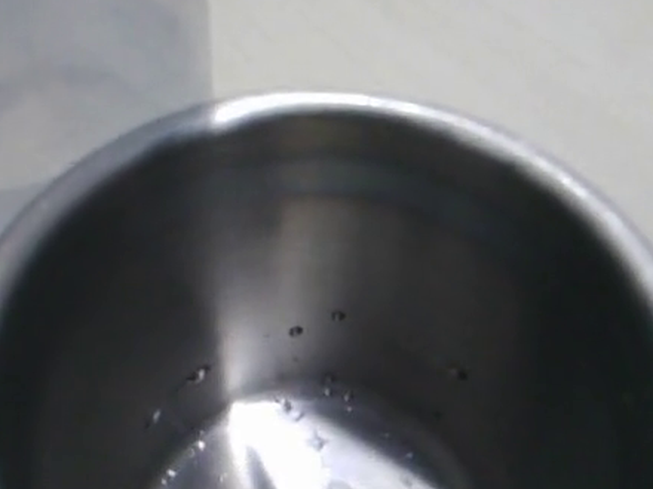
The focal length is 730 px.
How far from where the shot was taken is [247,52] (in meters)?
0.24

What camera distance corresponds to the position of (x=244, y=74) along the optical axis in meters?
0.23

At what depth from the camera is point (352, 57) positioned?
0.24 meters

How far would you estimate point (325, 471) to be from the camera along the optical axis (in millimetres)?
124

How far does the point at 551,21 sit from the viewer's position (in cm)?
25.6

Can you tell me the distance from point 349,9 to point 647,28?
10.3 centimetres

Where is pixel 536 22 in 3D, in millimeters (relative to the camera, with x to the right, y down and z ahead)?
(73, -78, 255)

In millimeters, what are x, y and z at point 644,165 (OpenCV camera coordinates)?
(90, -23, 214)

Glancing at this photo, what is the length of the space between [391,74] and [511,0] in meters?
0.06

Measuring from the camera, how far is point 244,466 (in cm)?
12.4

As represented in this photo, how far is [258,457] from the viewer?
125 mm

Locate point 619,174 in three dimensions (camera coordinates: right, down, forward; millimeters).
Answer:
(82, -20, 211)

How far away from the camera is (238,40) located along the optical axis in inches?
9.51

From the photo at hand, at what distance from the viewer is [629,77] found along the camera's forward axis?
23.9cm
